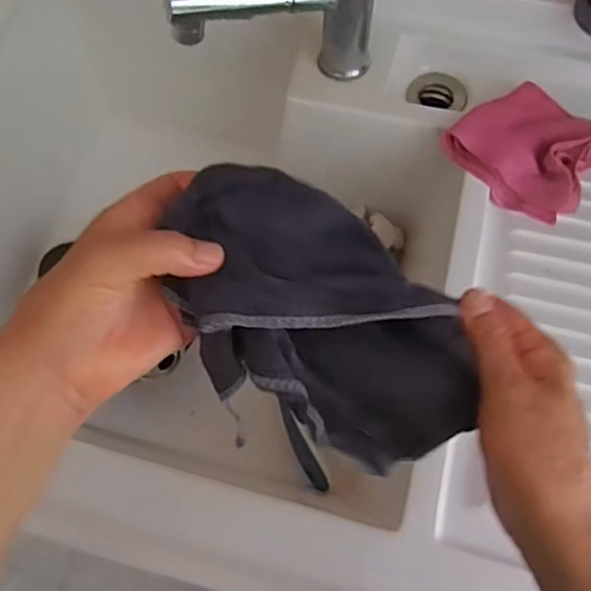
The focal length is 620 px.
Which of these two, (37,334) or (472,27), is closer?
(37,334)

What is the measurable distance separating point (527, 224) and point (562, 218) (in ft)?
0.098

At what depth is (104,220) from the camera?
30.5 cm

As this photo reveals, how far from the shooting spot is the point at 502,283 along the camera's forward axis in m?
0.545

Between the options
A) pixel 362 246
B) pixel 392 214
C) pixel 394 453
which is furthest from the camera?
pixel 392 214

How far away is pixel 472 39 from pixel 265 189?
427 mm

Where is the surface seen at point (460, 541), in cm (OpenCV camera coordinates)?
(11.9, 17.8, 46.4)

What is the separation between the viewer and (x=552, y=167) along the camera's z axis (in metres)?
0.563

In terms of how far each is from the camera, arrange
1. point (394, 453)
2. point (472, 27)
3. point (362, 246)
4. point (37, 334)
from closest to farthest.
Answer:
1. point (37, 334)
2. point (362, 246)
3. point (394, 453)
4. point (472, 27)

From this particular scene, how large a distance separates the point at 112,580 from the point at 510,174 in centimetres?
118.3

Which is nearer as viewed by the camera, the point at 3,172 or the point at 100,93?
the point at 3,172

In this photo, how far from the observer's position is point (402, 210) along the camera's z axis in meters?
0.704

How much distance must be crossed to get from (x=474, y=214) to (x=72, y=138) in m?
0.502

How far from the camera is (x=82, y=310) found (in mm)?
280

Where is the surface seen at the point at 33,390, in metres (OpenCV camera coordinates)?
(-0.122, 0.044, 0.283)

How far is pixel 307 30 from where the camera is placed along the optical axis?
621mm

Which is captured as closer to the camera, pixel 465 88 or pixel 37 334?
pixel 37 334

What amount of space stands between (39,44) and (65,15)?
1.87 inches

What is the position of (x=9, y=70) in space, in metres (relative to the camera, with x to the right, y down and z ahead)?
(-0.320, -0.252, 0.666)

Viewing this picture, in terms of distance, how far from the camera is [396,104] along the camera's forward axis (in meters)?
0.619

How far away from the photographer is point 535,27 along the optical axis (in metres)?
0.605

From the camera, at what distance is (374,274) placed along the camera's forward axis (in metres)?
0.328

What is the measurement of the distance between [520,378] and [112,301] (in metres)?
0.197
